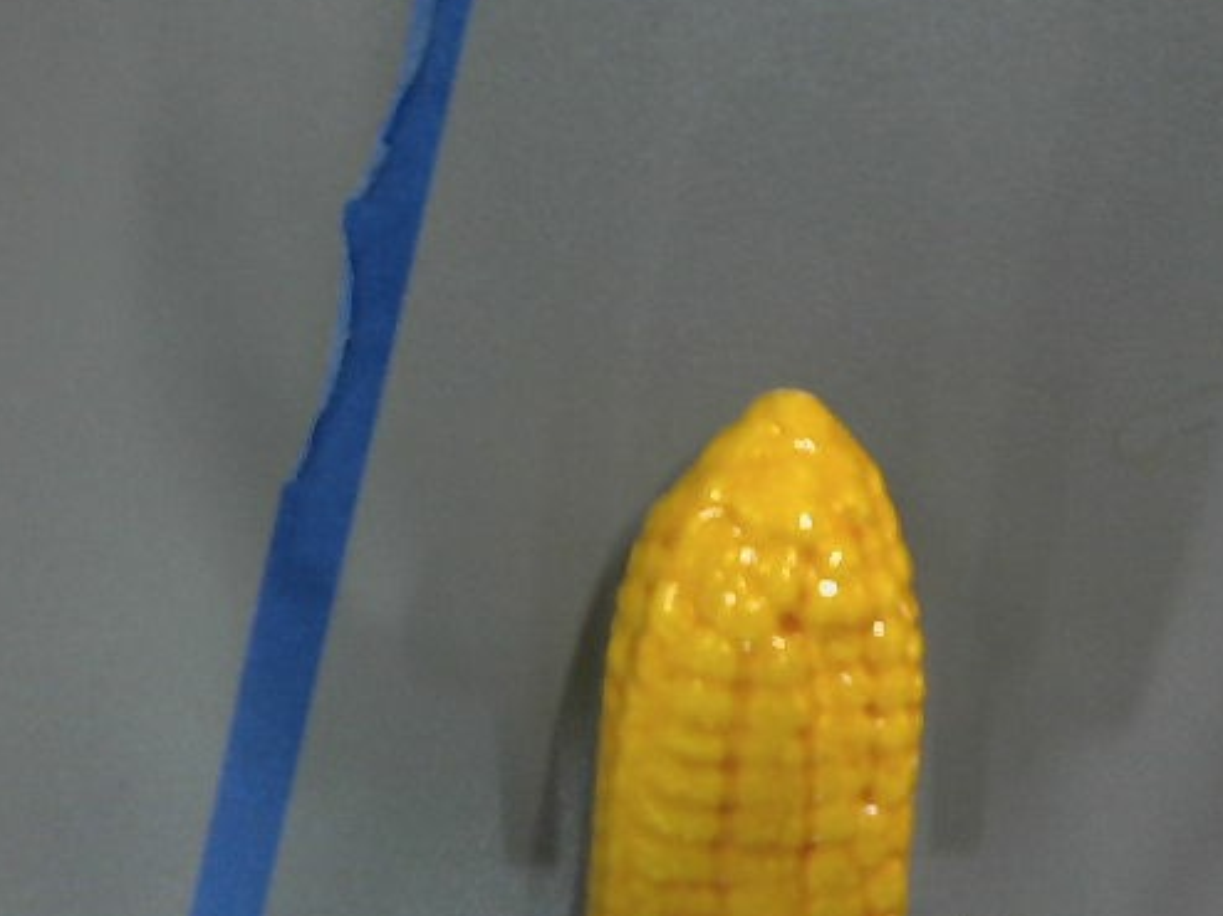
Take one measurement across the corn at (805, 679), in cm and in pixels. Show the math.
True size: about 3.8 cm
Endpoints: (607, 665), (921, 688)
Apparent size = sqrt((921 - 607)^2 + (688 - 665)^2) = 315 px
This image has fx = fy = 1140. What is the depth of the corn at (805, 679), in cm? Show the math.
Distance = focal length * true size / apparent size = 1140 * 3.8 / 315 = 13.8 cm
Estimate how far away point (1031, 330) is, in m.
0.15
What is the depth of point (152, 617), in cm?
15.8
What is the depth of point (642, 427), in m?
0.15
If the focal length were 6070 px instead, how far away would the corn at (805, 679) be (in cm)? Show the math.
Distance = focal length * true size / apparent size = 6070 * 3.8 / 315 = 73.2 cm
